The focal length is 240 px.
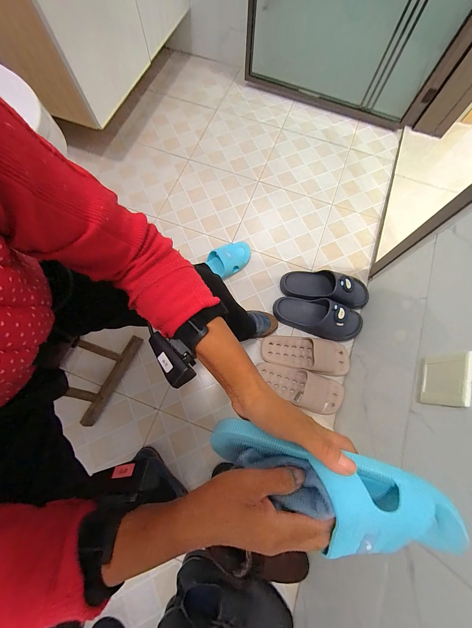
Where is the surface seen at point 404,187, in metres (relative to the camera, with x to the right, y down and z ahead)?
(0.671, -0.508, 0.941)

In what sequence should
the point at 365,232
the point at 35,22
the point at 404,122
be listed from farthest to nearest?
the point at 404,122, the point at 365,232, the point at 35,22

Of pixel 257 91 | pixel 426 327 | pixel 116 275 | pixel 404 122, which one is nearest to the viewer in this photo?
pixel 116 275

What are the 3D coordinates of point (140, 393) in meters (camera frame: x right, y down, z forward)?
(-0.293, 0.244, 0.725)

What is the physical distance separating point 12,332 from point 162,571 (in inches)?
29.45

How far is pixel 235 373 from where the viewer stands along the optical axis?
0.813 ft

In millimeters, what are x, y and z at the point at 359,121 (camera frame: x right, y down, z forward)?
(563, -884, 1077)

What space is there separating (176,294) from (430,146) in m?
1.42

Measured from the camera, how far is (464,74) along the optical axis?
0.81m

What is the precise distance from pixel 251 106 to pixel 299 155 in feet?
1.22

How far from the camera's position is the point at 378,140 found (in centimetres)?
105.1

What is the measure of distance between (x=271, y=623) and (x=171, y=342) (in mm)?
756

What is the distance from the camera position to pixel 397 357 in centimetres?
68.0

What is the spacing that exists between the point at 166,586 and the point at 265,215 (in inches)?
45.41

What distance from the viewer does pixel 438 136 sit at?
3.427 feet

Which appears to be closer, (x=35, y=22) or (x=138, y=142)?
(x=35, y=22)

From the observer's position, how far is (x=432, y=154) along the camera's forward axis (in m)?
1.05

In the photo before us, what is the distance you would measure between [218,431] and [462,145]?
1.56 metres

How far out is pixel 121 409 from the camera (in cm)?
71.6

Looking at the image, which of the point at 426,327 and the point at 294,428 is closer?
the point at 294,428

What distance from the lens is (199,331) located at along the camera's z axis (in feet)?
0.86

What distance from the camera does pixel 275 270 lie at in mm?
847
